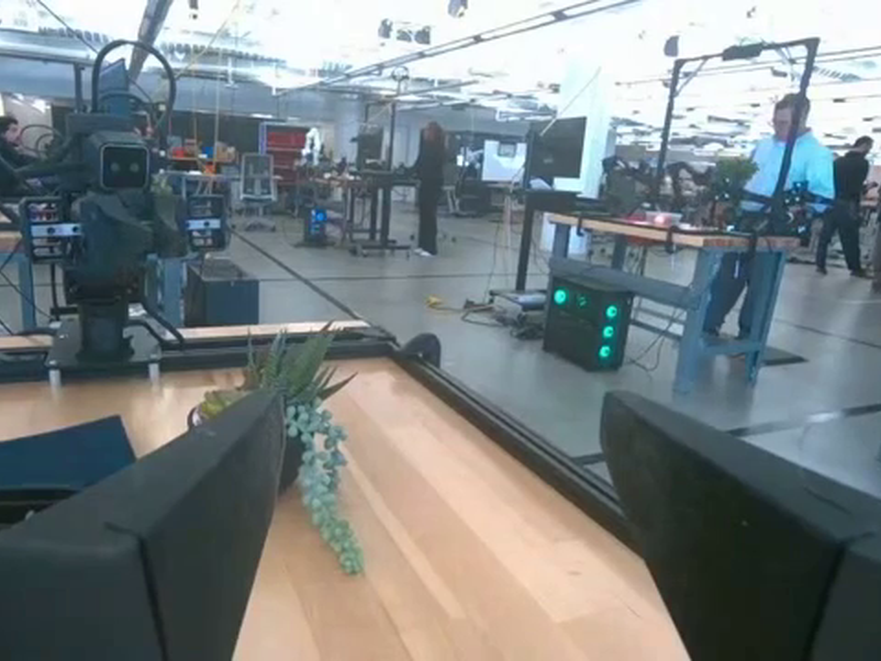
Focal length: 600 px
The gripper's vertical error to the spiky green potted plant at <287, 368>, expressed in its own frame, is 5.5 inches down.
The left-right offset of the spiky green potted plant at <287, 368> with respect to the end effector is 3.2 inches to the left.
